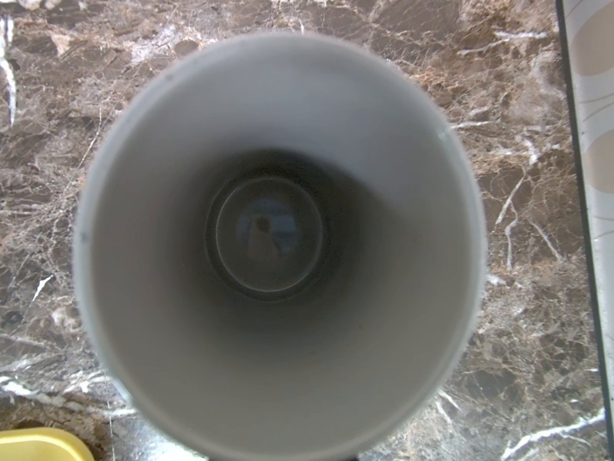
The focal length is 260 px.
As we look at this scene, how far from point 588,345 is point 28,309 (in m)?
0.41

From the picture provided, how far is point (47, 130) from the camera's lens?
0.16 m

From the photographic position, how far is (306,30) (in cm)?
19.7

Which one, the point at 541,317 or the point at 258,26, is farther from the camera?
the point at 541,317

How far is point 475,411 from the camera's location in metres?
0.20

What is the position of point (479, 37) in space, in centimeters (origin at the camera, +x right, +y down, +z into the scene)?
(14.0, -14.8, 22.4)

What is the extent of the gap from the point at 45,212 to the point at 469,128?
315mm

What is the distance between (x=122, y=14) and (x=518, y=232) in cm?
33.5

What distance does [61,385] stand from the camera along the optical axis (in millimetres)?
151

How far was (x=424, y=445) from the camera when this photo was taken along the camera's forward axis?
0.632 ft

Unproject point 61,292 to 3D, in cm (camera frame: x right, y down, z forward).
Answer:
(-16.1, 3.8, 15.4)

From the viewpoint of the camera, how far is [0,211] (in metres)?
0.15

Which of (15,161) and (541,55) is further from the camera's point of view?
(541,55)

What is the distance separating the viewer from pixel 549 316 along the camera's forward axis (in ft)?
0.71

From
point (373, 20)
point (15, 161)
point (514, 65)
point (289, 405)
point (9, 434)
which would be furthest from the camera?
point (514, 65)

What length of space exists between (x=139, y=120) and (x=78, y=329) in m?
0.18

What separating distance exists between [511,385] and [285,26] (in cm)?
30.5

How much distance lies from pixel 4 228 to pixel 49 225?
0.03 m

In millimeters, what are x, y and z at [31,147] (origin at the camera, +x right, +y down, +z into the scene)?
(-186, -53, 156)

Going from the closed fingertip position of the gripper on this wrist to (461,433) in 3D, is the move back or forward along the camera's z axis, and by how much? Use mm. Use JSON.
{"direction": "forward", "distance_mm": 104}

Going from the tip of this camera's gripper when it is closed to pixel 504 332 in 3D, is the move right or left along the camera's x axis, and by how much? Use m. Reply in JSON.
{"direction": "right", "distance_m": 0.158}

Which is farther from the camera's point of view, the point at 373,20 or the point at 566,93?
the point at 566,93

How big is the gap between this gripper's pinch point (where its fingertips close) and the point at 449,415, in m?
0.17

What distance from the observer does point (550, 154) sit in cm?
22.8

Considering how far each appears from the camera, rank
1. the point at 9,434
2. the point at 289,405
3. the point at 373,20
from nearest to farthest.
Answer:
the point at 289,405, the point at 9,434, the point at 373,20

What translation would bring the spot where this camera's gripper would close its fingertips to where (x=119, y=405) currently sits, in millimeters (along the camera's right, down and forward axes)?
(-111, 56, 62)

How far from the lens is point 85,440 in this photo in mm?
152
